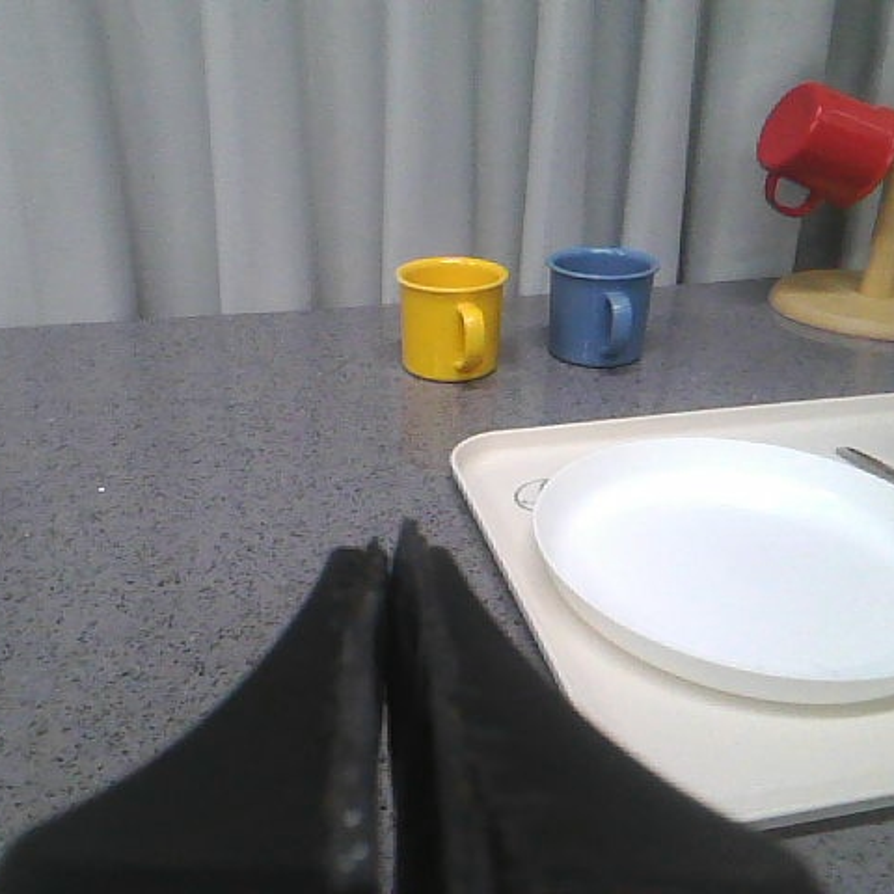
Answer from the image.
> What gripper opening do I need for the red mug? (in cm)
9.7 cm
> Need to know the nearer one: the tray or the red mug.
The tray
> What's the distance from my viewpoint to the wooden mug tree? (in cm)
71.3 cm
